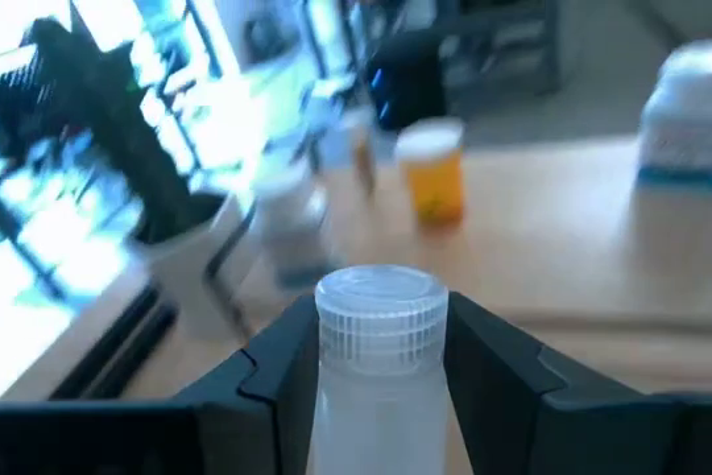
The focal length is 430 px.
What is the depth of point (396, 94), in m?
2.792
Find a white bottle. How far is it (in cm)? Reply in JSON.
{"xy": [381, 302], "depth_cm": 9.6}
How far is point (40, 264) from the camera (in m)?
2.528
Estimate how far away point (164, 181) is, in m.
0.437
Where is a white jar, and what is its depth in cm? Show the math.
Location: (698, 110)
Edge pixels: (691, 178), (704, 42)
Size in the image = √((704 - 691)² + (178 - 42)²) = 137 px
Real size ≈ 8.2 cm
Distance from the camera = focal length · real size / size in the image = 430 · 8.2 / 137 = 25.7 cm
